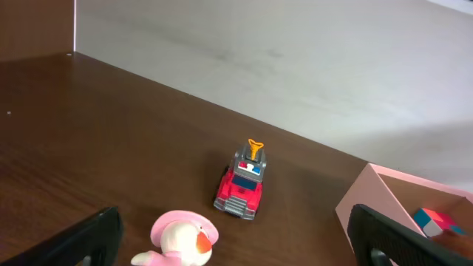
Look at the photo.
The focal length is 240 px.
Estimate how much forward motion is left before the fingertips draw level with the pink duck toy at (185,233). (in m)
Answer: 0.088
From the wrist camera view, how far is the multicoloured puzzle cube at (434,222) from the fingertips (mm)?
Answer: 417
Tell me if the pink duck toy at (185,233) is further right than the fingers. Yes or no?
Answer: No
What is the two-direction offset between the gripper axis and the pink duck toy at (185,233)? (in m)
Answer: left by 0.048; down by 0.109
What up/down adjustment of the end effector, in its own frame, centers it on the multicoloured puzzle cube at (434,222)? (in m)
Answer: down by 0.209
